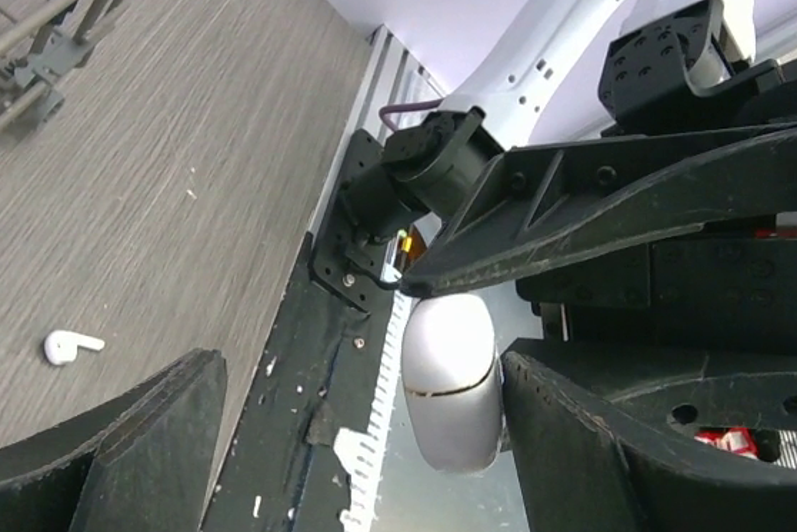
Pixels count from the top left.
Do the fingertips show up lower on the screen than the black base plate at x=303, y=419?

no

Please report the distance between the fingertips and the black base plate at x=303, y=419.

0.267 m

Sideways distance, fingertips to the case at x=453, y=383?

right: 0.021 m

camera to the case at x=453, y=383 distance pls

0.127 m

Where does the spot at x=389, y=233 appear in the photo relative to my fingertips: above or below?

above

